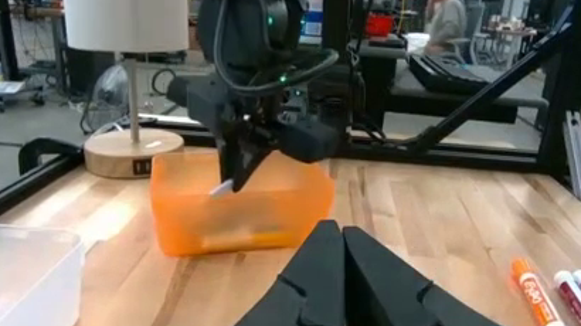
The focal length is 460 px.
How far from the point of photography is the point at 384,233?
46.8cm

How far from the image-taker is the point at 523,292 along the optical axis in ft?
1.216

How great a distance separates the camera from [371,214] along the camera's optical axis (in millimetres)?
506

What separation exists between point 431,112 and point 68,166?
1.849 ft

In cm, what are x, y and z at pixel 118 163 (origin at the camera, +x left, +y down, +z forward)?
(20.5, 0.1, 55.4)

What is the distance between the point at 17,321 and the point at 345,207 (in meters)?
0.339

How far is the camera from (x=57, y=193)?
1.665ft

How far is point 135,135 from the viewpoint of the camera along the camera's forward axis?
0.587 m

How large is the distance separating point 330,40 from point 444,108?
254 mm

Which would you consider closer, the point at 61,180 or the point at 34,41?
the point at 61,180

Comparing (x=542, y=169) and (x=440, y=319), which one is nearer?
(x=440, y=319)

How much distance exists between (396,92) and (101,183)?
1.646 ft

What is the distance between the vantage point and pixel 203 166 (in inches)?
17.87

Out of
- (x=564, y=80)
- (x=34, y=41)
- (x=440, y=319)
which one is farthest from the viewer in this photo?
(x=34, y=41)

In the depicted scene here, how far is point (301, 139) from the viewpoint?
402mm

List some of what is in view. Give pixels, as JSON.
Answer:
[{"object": "person", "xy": [449, 12]}]

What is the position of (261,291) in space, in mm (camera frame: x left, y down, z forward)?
(23, 101, 362)

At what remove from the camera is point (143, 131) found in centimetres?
63.2
